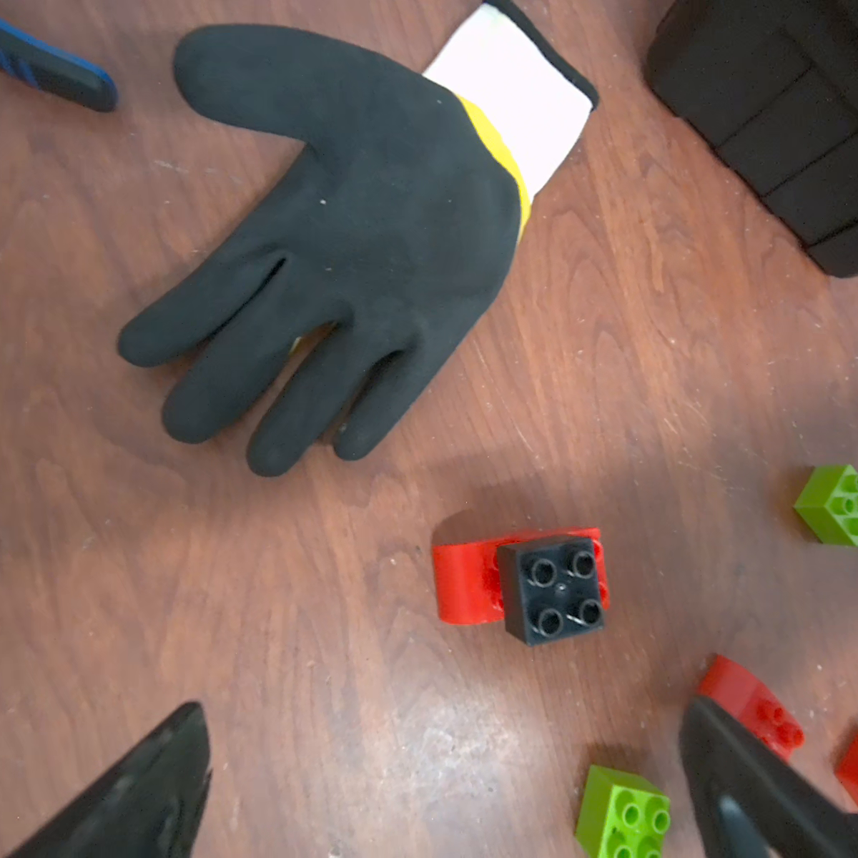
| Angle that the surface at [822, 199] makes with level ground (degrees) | 85 |
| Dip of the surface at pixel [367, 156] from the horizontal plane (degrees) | 41 |
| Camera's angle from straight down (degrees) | 16 |
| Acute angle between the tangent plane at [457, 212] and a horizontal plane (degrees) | 12 |
